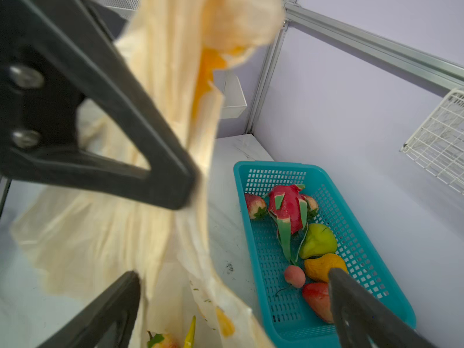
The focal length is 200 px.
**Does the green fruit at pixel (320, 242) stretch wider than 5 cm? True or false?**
True.

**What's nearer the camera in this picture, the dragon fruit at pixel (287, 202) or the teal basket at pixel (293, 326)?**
The teal basket.

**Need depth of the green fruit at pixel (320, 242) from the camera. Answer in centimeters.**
43.6 cm.

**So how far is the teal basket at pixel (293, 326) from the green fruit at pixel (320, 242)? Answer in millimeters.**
163 mm.

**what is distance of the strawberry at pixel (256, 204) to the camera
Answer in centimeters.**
47.8 cm.

